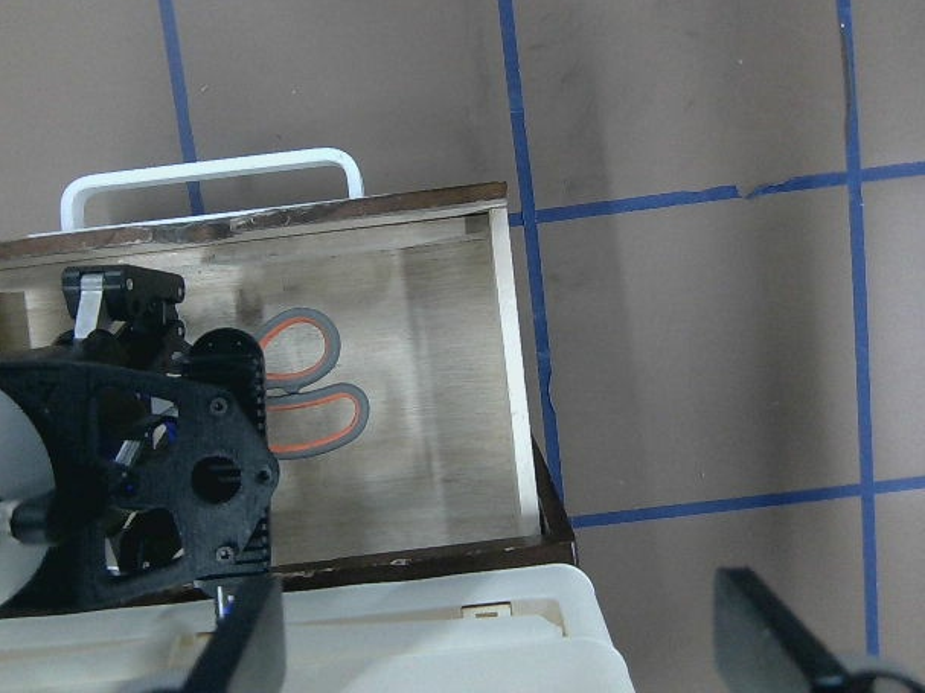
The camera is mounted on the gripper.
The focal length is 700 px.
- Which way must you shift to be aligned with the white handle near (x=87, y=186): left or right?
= left
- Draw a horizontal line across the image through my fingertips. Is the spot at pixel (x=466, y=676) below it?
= yes
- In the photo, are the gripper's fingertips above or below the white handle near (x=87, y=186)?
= below
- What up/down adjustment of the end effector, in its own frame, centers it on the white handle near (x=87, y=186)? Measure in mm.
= up 115
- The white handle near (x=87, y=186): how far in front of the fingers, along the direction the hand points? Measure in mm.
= 246
